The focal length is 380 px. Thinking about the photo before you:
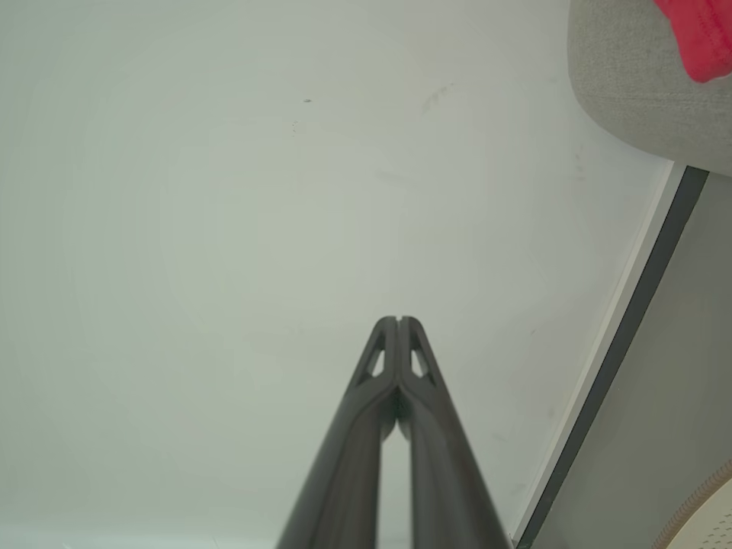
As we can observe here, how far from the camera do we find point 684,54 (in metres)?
0.152

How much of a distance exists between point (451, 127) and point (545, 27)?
0.162 m

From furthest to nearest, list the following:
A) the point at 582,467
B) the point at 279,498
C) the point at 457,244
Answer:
1. the point at 279,498
2. the point at 582,467
3. the point at 457,244

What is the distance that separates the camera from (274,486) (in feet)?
2.727

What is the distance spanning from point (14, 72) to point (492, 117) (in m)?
0.614

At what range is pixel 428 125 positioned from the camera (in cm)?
51.1

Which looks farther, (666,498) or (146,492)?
(146,492)

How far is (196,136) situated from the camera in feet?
1.738

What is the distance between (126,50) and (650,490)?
39.94 inches

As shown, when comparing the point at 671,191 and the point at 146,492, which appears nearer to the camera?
the point at 671,191

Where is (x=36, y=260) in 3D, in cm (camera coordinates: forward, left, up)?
(60.4, 50.8, 2.1)

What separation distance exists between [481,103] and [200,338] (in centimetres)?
58.1

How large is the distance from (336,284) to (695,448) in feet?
2.016

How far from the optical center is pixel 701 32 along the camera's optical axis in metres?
0.146

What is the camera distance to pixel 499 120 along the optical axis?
50.3cm

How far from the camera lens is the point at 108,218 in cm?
57.8

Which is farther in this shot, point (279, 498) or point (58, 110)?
point (279, 498)

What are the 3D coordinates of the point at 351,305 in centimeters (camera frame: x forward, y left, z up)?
(62.9, 2.5, -5.3)

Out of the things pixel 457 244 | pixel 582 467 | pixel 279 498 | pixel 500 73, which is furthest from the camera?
pixel 279 498

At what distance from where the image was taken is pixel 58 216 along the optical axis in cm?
57.5

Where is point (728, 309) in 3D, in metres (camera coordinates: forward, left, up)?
(0.462, -0.513, -0.046)

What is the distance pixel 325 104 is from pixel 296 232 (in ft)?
0.600

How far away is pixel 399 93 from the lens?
497 mm
